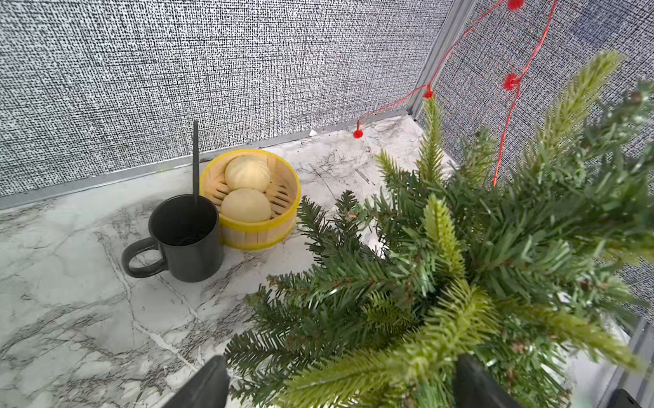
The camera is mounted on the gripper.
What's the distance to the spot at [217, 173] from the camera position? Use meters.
0.476 m.
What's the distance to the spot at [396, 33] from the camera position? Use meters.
0.644 m.
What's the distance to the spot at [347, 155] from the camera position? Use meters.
0.645 m.
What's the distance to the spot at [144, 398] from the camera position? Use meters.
0.317 m.
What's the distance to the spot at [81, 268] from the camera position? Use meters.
0.381 m.
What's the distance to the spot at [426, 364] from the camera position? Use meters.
0.101 m.
